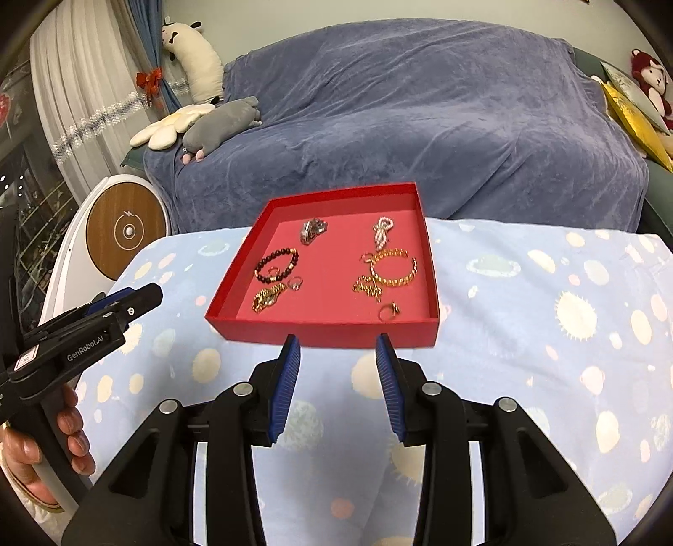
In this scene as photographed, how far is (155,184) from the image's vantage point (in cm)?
98.1

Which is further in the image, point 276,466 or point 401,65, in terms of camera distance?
point 401,65

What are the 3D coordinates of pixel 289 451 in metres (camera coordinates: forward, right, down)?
(0.189, -0.042, 0.161)

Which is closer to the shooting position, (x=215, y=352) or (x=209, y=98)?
(x=215, y=352)

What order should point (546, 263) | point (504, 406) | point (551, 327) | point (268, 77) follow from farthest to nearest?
point (268, 77), point (546, 263), point (551, 327), point (504, 406)

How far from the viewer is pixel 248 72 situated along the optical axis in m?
1.12

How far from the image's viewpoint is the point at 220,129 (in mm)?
978

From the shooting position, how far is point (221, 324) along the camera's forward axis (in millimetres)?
258

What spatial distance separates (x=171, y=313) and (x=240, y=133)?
3.450ft

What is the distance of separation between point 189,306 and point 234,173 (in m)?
0.72

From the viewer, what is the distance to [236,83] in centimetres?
117.0

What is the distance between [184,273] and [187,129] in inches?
38.85

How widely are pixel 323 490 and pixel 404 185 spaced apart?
1.283 feet

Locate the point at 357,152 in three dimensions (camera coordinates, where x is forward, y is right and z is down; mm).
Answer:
(747, 65, -376)

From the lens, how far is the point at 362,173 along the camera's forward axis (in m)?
0.78

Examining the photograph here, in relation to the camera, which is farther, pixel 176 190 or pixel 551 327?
pixel 176 190

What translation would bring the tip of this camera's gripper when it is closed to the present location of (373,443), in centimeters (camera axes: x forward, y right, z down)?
(5.4, 3.0, 10.8)

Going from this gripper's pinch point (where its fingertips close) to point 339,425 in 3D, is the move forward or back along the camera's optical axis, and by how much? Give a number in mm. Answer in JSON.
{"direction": "forward", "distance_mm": 72}

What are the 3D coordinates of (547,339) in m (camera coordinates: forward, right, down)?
(0.198, 0.220, 0.069)

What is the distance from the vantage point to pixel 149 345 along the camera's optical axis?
0.31m

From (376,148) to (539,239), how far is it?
1.879 feet

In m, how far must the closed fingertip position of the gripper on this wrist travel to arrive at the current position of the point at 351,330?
0.10

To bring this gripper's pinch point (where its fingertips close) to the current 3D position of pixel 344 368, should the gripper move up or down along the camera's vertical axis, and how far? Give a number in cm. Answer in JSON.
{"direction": "down", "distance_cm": 5.7}

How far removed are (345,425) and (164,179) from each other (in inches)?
51.20

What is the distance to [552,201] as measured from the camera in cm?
59.5

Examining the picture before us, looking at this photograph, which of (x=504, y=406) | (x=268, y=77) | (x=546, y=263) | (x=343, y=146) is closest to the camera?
(x=504, y=406)

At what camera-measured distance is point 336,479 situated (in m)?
0.17
